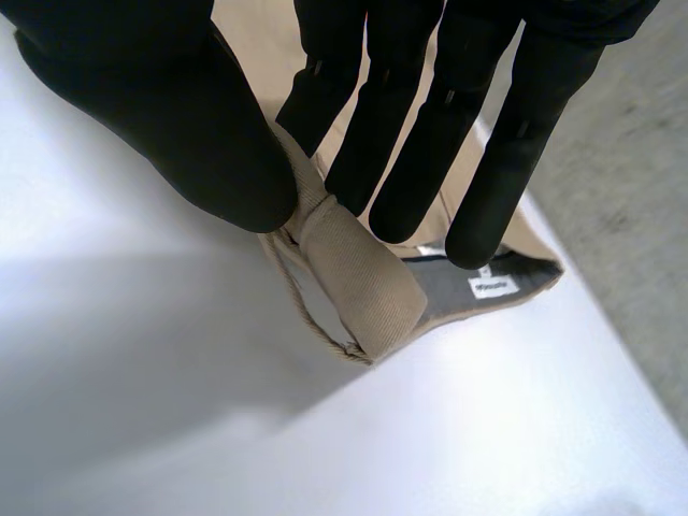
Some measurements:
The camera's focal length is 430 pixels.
Of the spot at (x=656, y=155) and the spot at (x=468, y=341), is the latter farther from the camera? (yes/no)
Answer: No
What's the z-distance of the spot at (x=79, y=313) from the camera?
Answer: About 145 millimeters
If you stretched a string from the spot at (x=466, y=347) straight to the spot at (x=17, y=321), how long would it be?
Answer: About 244 millimeters
How far does the spot at (x=79, y=313) sit from the spot at (x=656, y=155)?
Answer: About 598 millimeters
how far is it the spot at (x=468, y=341) to the spot at (x=341, y=406)
Answer: About 132 millimeters
